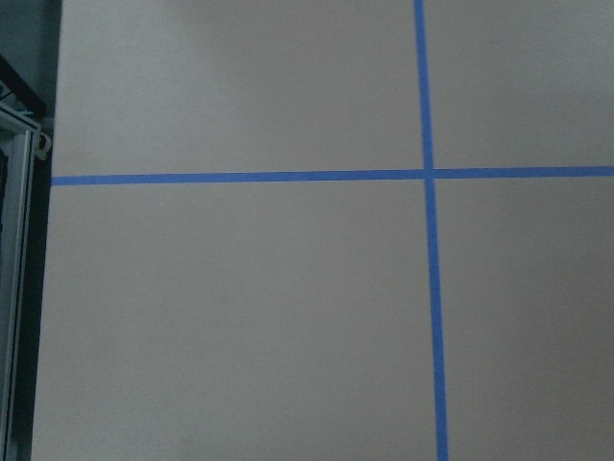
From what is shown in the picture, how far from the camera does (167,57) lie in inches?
18.32

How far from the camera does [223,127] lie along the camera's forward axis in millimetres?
454

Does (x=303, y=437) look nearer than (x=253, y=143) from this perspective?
Yes

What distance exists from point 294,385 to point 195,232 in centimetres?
17.7

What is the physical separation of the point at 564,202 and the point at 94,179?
465mm

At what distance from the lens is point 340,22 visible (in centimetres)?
45.6

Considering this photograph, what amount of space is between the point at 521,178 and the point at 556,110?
76mm

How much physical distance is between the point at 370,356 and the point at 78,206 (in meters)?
0.329

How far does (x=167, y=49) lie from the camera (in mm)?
466

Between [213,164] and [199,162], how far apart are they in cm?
1.5

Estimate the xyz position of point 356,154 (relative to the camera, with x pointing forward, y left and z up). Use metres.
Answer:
(0.442, -0.049, 0.078)

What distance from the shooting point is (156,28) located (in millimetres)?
469

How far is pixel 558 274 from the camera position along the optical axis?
417 mm

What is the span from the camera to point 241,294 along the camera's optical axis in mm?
435

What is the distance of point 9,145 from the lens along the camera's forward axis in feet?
2.797

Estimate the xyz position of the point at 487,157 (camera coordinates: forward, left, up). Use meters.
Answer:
(0.432, -0.175, 0.072)

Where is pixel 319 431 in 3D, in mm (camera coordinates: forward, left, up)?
(417, -12, -186)

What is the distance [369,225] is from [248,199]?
122mm

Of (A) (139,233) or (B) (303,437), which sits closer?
(B) (303,437)

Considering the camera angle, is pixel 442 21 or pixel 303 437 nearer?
pixel 303 437

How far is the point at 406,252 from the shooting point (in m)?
0.429
